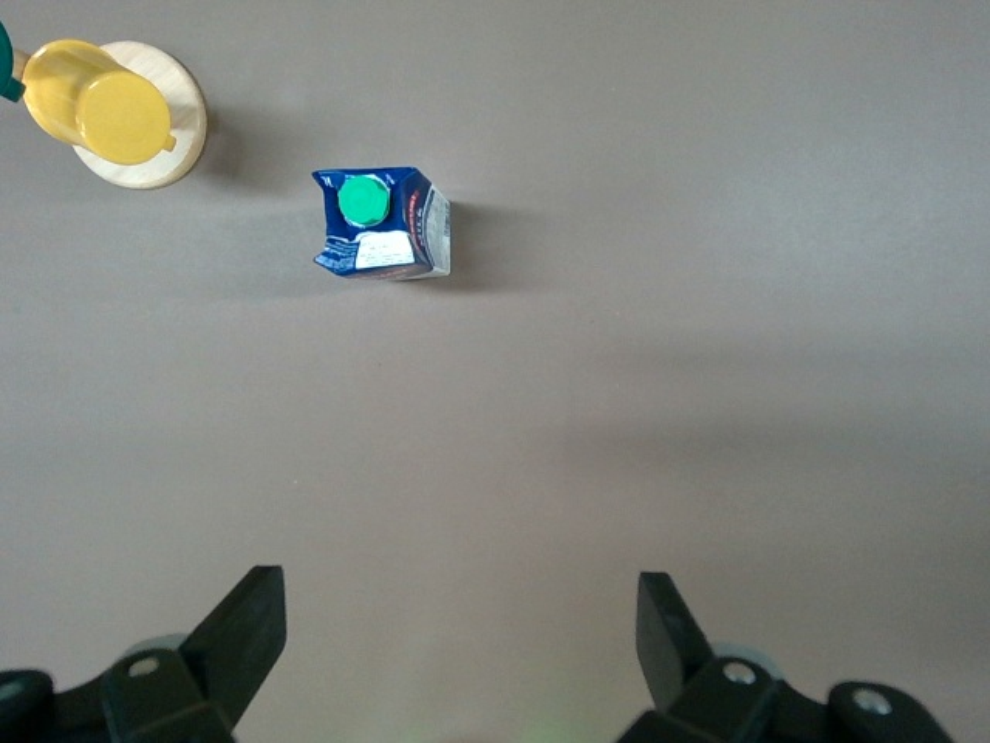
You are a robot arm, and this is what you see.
I'm about to grab the green cap at pixel (x=362, y=197). How wide is it, in mm?
Answer: 34 mm
distance the green cap at pixel (x=362, y=197) and the yellow cup at pixel (x=95, y=104)
(in mm)
Answer: 209 mm
